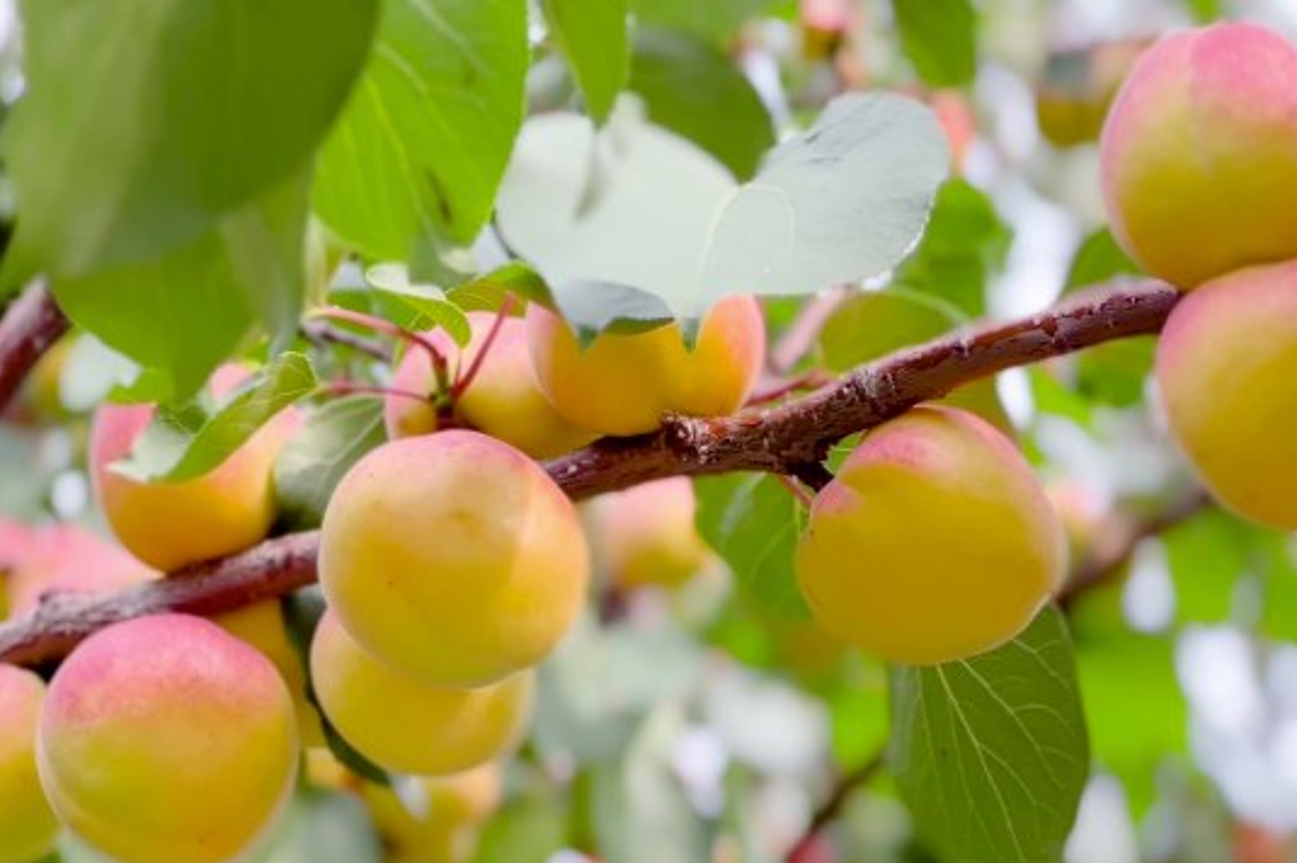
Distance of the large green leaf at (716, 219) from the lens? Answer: 45.3 cm
